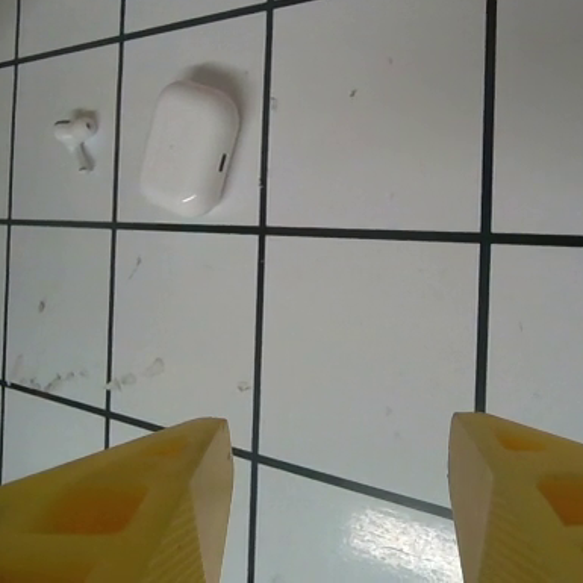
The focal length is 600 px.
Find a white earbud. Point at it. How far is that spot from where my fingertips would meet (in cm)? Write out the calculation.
Where the fingertips would meet: pixel (339, 446), depth ≈ 9.3 cm
White earbud: pixel (73, 132), depth ≈ 32.4 cm
Forward = object depth − fingertip depth = 32.4 − 9.3 = 23.1 cm
Right of the fingertips ≈ -14.0 cm
Down from the fingertips ≈ -8.5 cm
Distance = √(forward² + right² + down²) = √(23.1² + (-14.0)² + (-8.5)²) = 28.3 cm
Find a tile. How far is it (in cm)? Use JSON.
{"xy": [376, 117], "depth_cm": 23.6}
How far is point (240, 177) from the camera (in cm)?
27.2
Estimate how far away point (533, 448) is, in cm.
7.6
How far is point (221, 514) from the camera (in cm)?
8.6
